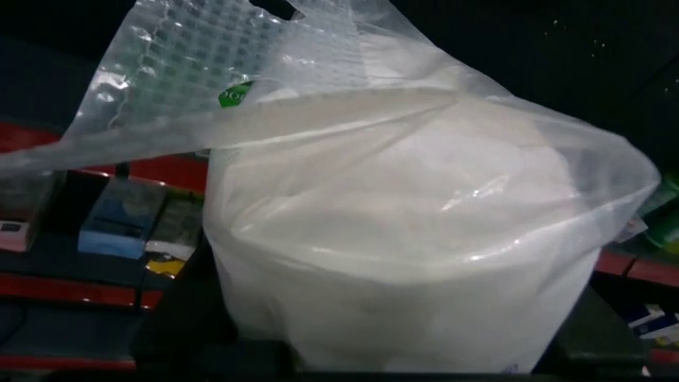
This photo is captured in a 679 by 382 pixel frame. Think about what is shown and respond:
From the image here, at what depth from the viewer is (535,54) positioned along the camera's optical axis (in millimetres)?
626

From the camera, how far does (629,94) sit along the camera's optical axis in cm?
67.9

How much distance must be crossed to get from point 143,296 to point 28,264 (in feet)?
0.694

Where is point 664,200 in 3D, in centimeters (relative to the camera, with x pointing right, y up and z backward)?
(59.4, -1.2, -62.3)

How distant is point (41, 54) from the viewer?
446mm

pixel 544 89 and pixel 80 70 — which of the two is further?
pixel 544 89

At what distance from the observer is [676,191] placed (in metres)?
0.611

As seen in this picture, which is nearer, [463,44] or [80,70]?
[80,70]

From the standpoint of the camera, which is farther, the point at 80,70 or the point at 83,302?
the point at 83,302

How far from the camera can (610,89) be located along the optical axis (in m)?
0.671

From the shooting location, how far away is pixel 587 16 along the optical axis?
0.574 meters

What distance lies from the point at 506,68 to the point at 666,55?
278mm

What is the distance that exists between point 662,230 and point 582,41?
373 mm

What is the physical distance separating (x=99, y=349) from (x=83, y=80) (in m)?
0.519

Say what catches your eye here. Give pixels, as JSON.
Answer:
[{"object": "bagged white roll pack", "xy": [403, 233]}]

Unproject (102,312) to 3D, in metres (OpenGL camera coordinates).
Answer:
(-0.465, -0.238, -0.695)

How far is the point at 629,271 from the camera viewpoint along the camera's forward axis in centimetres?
59.4

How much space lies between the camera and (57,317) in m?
0.672
